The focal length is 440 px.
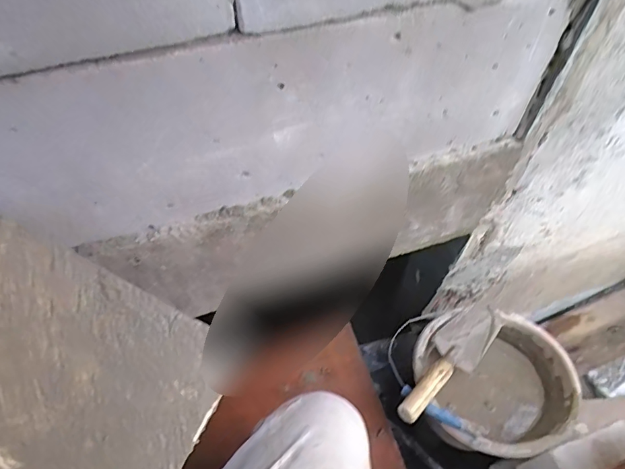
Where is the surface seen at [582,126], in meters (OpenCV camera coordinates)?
(0.357, -0.143, 0.587)

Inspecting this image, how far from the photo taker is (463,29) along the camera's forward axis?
40.4cm

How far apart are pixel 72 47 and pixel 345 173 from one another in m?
0.296

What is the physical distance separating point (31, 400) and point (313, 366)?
58.8 centimetres

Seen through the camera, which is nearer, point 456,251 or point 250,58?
point 250,58

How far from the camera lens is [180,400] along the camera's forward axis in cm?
37.1

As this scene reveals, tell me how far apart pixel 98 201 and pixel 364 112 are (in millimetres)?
272

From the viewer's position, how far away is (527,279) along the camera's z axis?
1.077m

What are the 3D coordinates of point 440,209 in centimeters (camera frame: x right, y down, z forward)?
(18.2, -3.5, 63.1)

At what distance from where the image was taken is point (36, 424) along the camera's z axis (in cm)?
34.2

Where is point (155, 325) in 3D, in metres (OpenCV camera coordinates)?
(-0.131, 0.076, 0.370)

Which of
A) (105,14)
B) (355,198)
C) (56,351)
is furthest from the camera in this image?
(355,198)

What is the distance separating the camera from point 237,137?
1.373ft

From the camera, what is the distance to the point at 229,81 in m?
0.370

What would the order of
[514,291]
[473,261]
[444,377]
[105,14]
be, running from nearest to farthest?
[105,14] → [444,377] → [473,261] → [514,291]

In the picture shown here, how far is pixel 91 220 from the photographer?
1.423 ft

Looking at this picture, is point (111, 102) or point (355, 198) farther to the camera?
point (355, 198)

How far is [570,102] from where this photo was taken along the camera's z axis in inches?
21.08

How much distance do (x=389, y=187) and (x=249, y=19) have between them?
0.936 feet

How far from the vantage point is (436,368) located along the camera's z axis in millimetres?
762

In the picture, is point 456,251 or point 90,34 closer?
point 90,34

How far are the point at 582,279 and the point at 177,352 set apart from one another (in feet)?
4.134

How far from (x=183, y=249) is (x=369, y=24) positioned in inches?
12.01
